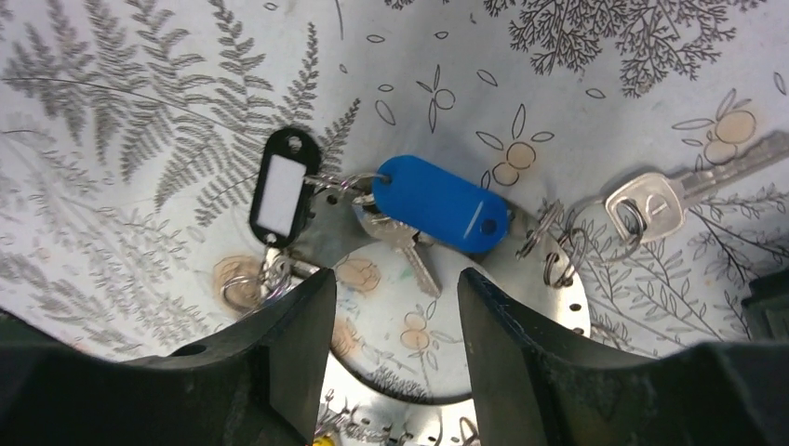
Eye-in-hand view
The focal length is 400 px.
Along the camera's axes (x right, y down, z forward), how many mm is the black key tag from the gripper's fingertips in x, in y, and in z? Make each value positive if it lies on that axis's positive side of the fingertips.
(-39, -46, 1)

